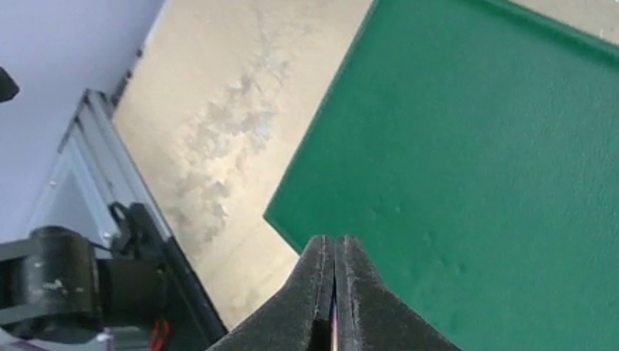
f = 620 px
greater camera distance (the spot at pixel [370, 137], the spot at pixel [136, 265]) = spot at pixel [136, 265]
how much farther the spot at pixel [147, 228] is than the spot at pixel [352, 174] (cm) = 29.5
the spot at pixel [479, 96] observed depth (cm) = 28.4
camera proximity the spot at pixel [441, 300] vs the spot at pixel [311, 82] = spot at pixel [441, 300]
